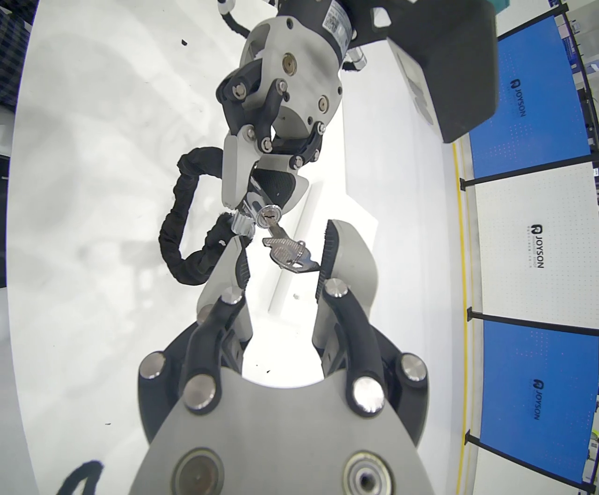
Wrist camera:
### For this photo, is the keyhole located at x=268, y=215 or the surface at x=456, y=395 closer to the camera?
keyhole located at x=268, y=215

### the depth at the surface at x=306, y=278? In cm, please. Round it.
46

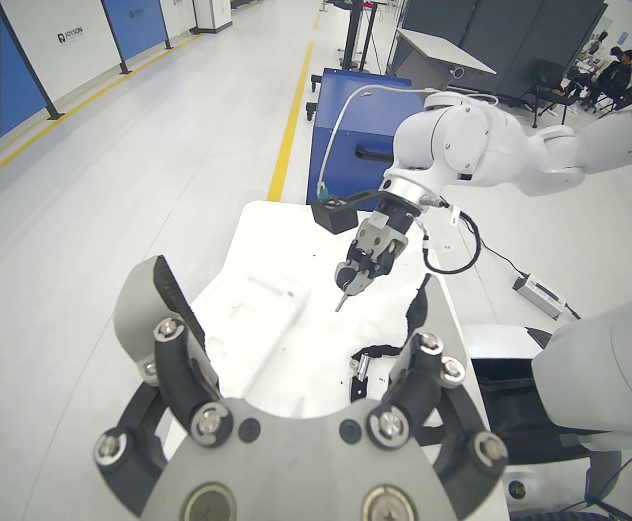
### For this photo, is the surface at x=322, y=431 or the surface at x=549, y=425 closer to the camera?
surface at x=322, y=431

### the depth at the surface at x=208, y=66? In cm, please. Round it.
332

